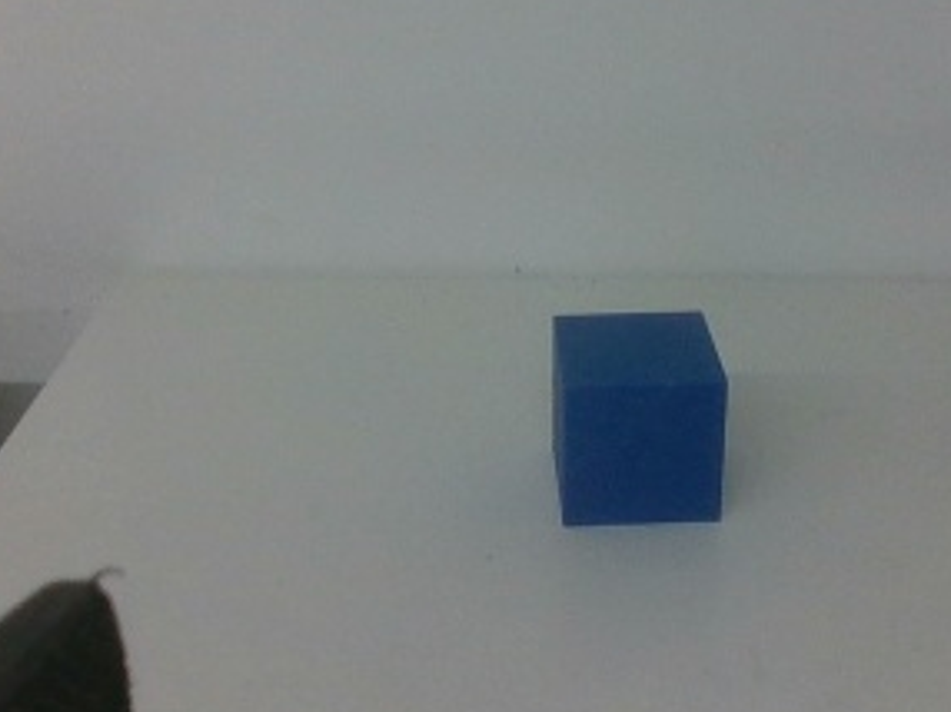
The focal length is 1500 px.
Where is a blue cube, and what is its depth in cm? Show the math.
Pixel: (640, 370)
Opposite edges: (640, 314), (640, 524)
Size in the image = 524 - 314 = 210 px
Actual size ≈ 6.6 cm
Distance from the camera = focal length · actual size / size in the image = 1500 · 6.6 / 210 = 47.1 cm
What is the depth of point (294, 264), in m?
0.639
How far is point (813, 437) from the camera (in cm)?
51.7
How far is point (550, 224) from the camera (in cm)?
62.8
